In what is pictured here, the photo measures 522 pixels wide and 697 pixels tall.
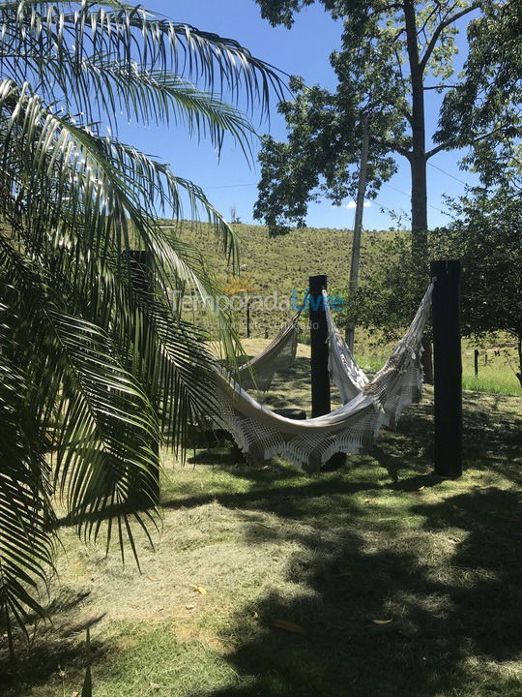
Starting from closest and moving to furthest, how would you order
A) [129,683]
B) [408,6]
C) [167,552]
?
[129,683] < [167,552] < [408,6]

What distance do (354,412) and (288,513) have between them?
31.1 inches

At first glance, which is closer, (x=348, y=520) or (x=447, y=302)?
(x=348, y=520)

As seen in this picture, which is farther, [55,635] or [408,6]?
[408,6]

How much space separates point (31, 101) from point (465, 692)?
212 cm

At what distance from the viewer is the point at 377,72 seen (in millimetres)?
9914

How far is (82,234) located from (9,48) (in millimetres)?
622

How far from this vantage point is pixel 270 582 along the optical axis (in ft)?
7.77

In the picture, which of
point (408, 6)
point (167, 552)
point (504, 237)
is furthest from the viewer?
point (408, 6)

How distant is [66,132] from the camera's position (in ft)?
5.14

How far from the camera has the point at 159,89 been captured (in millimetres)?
2283

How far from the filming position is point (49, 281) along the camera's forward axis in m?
1.83

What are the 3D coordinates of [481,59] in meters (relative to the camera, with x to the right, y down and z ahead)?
(2.16, -2.82, 5.55)

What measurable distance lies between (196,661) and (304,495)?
71.3 inches

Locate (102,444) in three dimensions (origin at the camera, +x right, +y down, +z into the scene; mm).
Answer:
(-438, 267, 1572)

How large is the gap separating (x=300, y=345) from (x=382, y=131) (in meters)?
4.47

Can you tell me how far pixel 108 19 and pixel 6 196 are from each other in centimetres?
68

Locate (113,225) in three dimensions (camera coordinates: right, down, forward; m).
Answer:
(-0.38, -0.32, 1.47)

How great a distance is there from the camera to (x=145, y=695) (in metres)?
1.70

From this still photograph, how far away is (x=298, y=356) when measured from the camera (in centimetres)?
1052

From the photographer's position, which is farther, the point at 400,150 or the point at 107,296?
the point at 400,150

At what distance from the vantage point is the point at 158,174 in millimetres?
2254

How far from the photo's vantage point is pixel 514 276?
16.1 feet
